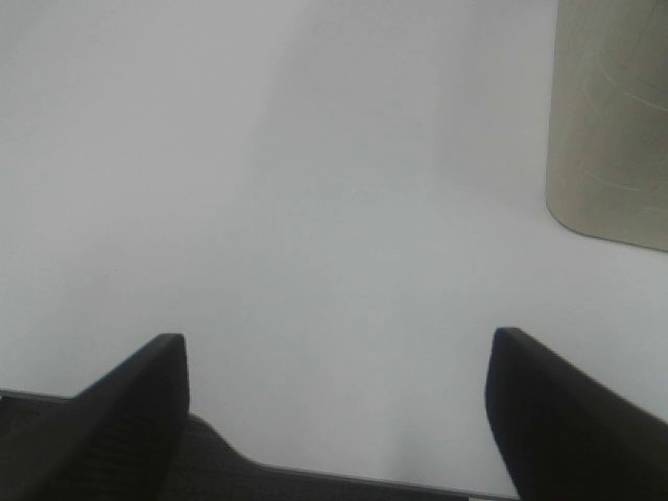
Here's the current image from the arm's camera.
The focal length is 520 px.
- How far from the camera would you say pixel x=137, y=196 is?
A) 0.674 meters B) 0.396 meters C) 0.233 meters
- B)
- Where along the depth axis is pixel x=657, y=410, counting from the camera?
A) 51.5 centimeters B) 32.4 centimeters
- B)
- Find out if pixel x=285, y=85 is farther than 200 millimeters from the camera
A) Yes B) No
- A)
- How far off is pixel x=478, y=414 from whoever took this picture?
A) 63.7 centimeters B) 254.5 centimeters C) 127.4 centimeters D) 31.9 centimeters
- D)
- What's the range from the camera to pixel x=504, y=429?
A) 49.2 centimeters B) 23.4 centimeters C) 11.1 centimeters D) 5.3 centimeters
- C)
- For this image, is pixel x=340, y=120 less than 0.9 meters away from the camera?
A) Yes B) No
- A)
